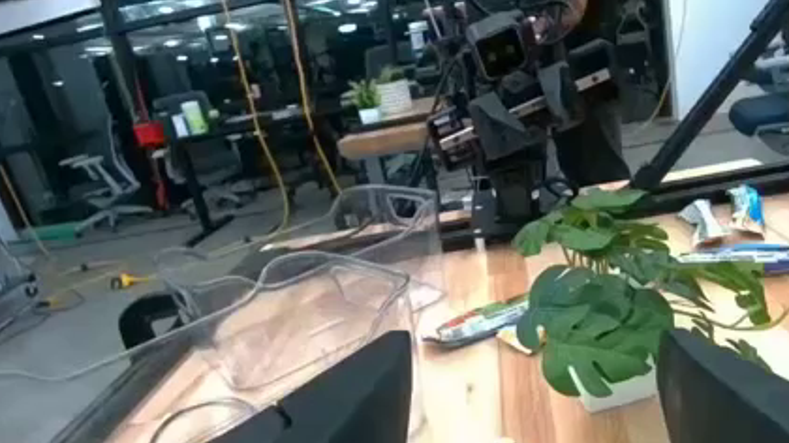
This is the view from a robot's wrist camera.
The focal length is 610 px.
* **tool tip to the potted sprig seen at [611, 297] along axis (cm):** 21.1
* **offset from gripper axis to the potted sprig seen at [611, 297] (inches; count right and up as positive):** (2.3, -3.2)
